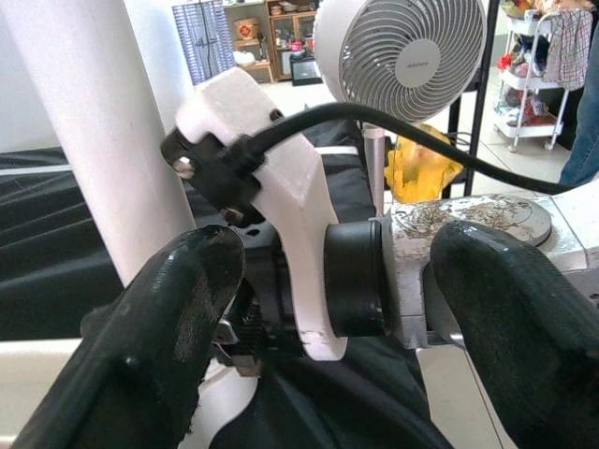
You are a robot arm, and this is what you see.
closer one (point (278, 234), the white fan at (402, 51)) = Point (278, 234)
